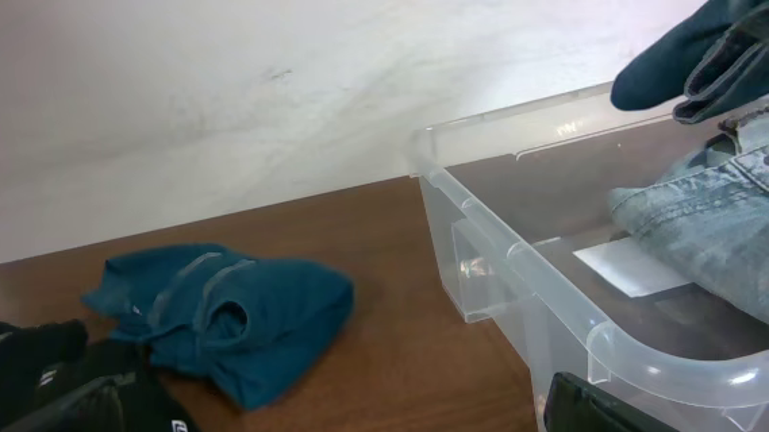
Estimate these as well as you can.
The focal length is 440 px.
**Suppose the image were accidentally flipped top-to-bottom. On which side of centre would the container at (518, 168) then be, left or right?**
right

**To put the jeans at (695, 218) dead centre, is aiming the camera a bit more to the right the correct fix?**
yes

